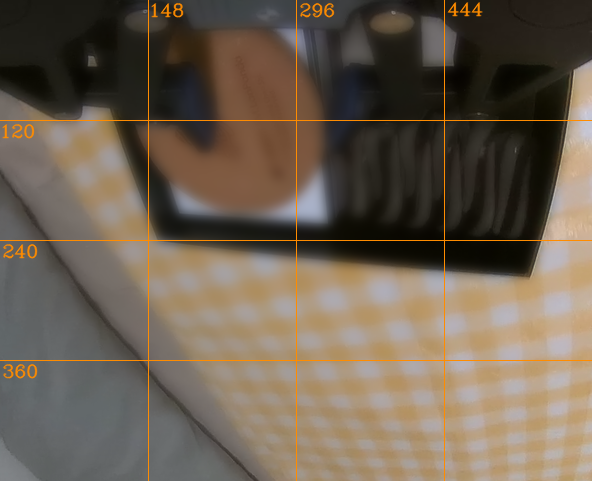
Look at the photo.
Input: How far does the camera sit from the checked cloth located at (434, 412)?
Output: Close to 331 mm.
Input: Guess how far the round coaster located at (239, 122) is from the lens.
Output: Looks like 177 mm.
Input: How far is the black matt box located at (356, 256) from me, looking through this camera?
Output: About 195 mm from the camera.
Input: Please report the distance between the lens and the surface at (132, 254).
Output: Its depth is about 348 mm.
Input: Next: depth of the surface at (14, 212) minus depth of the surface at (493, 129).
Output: About 201 mm further away.
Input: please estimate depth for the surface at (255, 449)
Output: 486 mm.
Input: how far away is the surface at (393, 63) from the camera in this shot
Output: The surface at (393, 63) sits about 76 mm away.
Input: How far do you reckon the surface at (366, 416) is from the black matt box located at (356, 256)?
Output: roughly 238 mm
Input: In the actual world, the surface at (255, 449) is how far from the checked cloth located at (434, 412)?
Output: About 261 mm.
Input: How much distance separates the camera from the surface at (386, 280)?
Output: It's 274 mm away.
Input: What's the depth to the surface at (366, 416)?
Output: Estimated at 367 mm.
